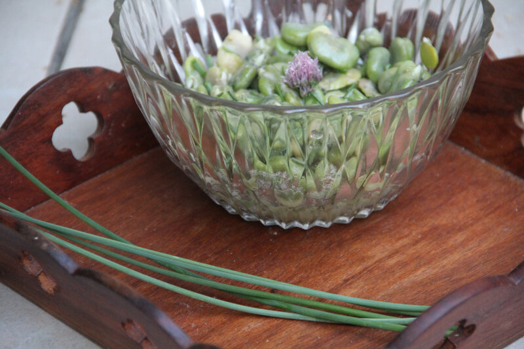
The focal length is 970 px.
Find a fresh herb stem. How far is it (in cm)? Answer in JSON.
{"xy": [235, 306], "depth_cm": 46.7}
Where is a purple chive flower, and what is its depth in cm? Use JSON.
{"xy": [302, 73], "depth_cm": 52.5}
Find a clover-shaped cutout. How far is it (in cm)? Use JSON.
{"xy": [76, 131], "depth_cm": 66.1}
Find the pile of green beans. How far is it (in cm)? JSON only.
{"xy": [335, 63], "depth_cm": 55.0}
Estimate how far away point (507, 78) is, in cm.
56.4
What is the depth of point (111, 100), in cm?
57.8
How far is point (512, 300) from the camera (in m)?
0.459
